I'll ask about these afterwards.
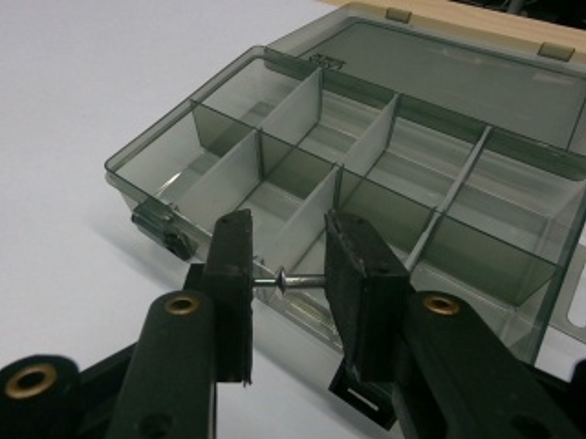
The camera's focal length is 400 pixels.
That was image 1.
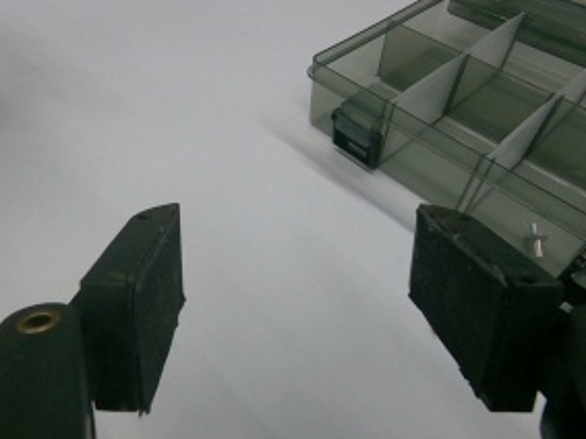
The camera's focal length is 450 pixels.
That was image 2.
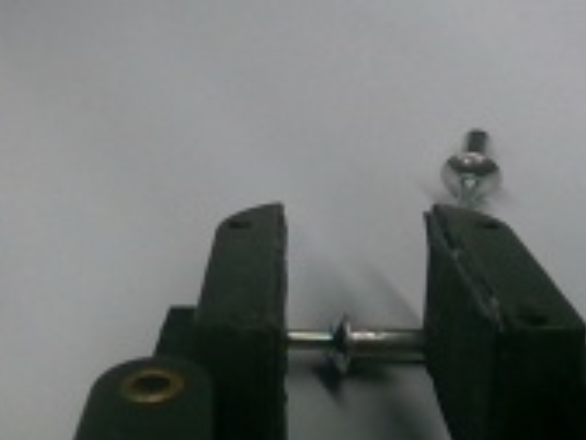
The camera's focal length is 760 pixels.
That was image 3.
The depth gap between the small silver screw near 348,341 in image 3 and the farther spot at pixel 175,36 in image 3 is 55 mm.
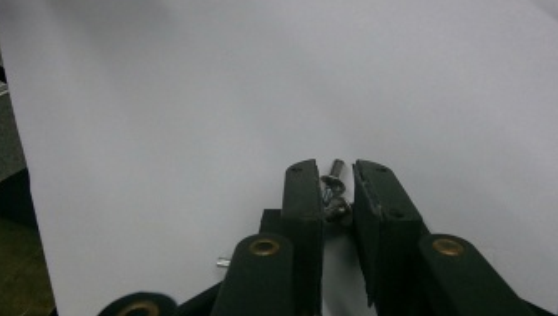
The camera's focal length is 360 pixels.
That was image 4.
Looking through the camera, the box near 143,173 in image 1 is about 211 mm away.
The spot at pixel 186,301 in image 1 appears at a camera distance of 61 mm.
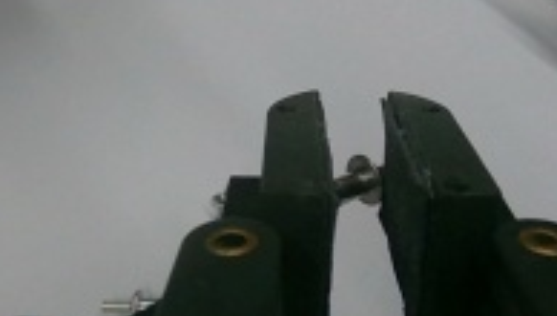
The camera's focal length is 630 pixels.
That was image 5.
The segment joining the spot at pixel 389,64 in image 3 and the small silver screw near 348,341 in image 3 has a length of 65 mm.
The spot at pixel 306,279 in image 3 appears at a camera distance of 121 mm.
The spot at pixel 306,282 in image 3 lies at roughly 121 mm from the camera.
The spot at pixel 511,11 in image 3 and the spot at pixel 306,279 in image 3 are 70 mm apart.
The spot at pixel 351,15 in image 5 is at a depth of 219 mm.
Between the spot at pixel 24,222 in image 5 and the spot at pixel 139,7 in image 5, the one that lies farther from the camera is the spot at pixel 139,7 in image 5.
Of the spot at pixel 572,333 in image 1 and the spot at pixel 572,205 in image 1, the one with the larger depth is the spot at pixel 572,205 in image 1.
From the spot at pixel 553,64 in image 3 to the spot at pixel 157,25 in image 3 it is 79 mm.
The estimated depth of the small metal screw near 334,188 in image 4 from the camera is 102 mm.
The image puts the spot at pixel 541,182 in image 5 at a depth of 177 mm.
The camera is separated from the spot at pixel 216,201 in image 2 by 217 mm.
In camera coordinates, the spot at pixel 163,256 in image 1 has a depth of 207 mm.
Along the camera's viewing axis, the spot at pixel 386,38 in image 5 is 212 mm out.
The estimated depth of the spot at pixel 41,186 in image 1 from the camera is 237 mm.
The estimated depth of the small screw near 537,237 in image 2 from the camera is 187 mm.
